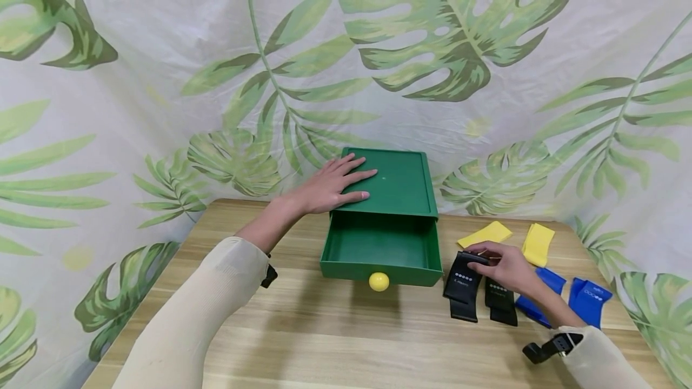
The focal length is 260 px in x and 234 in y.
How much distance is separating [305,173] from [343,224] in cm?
20.6

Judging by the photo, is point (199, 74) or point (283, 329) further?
point (283, 329)

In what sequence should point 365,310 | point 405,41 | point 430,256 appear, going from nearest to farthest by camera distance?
point 405,41
point 430,256
point 365,310

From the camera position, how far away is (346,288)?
0.574m

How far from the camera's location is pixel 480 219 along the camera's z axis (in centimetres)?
70.1

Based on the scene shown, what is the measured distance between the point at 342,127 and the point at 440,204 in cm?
35.7

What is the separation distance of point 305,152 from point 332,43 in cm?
25.1

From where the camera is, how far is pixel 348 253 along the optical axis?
45.8 cm

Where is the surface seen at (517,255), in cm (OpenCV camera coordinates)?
(29.2, 12.4, 48.1)

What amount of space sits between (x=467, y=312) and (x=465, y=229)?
22.8cm

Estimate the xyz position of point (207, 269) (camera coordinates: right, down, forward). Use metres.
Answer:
(-0.186, 0.102, 0.324)

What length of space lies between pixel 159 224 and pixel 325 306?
1.473ft

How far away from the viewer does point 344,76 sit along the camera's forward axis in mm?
458

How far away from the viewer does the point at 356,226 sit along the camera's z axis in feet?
1.673

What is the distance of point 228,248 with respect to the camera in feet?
1.131

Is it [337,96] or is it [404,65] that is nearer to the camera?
[404,65]

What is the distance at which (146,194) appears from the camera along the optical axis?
22.22 inches

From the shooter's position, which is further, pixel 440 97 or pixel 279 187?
pixel 279 187

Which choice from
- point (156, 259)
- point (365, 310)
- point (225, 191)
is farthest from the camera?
point (225, 191)

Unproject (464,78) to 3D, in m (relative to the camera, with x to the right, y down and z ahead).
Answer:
(0.178, -0.216, 0.439)

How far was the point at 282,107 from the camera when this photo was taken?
49.5cm

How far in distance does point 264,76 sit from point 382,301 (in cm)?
52.9

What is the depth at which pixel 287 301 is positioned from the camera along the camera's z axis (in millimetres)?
544
